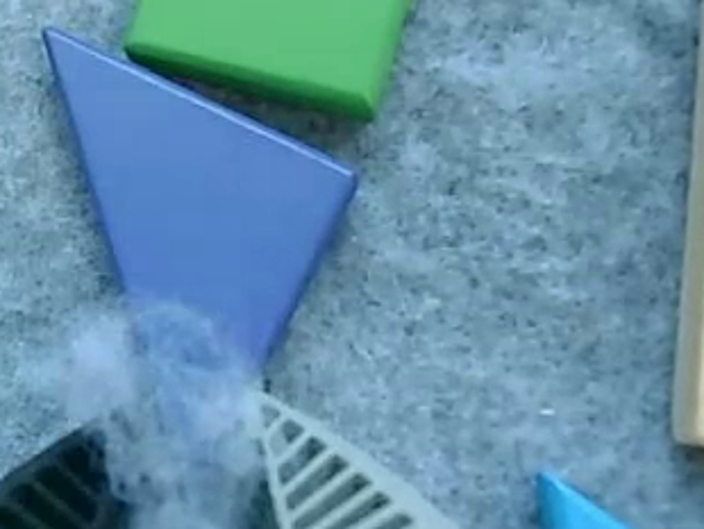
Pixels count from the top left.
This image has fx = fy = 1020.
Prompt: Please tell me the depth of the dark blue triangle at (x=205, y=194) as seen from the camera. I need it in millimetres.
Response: 129

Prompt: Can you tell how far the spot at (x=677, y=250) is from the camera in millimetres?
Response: 140

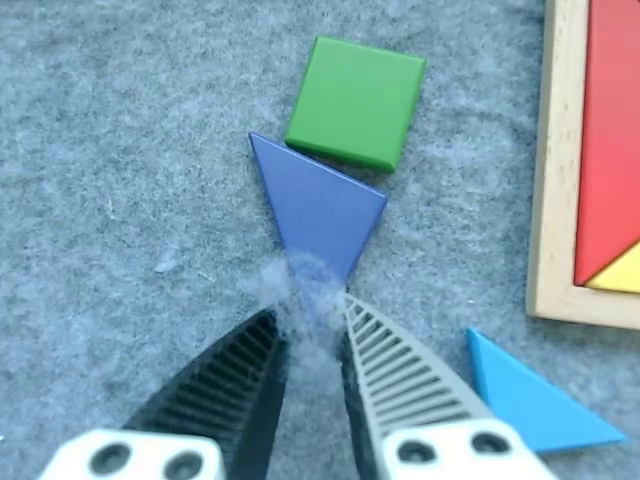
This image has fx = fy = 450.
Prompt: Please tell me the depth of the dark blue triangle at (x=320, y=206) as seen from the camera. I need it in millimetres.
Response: 130

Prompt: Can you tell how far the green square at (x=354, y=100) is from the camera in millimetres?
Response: 133

